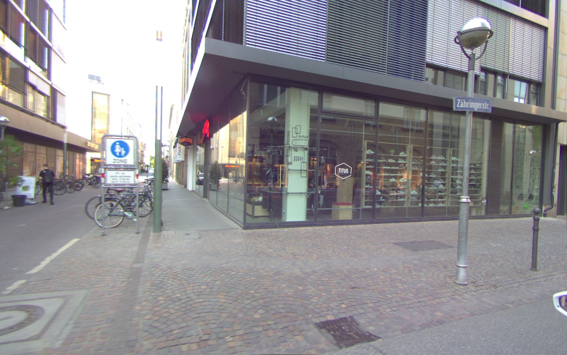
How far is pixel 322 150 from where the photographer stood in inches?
923

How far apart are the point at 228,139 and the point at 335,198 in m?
4.13

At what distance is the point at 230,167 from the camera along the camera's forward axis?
8.81m

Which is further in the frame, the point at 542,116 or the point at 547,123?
the point at 547,123

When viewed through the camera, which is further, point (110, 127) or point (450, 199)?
point (110, 127)

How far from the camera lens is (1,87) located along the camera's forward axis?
58.8ft

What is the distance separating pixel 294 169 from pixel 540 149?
1147 cm

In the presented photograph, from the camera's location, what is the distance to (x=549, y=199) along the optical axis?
491 inches

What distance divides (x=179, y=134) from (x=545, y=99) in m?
19.1

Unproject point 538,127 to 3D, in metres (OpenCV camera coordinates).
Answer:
(10.90, -2.15, 12.55)

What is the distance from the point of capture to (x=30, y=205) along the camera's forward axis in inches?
451

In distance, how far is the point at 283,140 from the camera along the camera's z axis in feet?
27.0

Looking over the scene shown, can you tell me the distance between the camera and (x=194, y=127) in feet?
58.1

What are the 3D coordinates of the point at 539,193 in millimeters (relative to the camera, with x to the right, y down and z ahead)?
(10860, 573, 12459)

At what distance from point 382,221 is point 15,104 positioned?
2454 cm

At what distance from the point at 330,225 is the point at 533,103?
10.7m

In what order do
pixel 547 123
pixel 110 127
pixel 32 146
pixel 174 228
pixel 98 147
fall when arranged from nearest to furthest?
pixel 98 147 < pixel 174 228 < pixel 547 123 < pixel 32 146 < pixel 110 127

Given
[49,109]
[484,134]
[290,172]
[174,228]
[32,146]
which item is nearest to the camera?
[174,228]

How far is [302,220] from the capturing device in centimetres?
807

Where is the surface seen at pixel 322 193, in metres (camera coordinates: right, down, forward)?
(1.29, 0.44, 10.15)

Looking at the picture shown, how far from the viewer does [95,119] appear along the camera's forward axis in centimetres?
5970

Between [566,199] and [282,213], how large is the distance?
15779 millimetres
